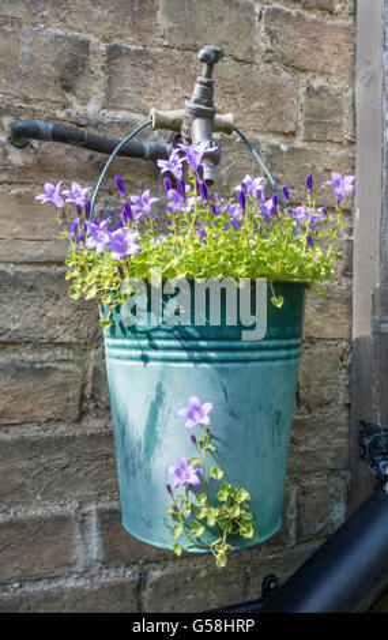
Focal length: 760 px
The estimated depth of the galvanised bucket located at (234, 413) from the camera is sixty-four centimetres.
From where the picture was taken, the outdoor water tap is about seventy-two centimetres away.
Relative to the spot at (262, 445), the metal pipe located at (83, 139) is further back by ten centimetres.
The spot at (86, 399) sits eighty centimetres from the camera.
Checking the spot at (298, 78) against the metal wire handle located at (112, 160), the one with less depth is the metal wire handle located at (112, 160).
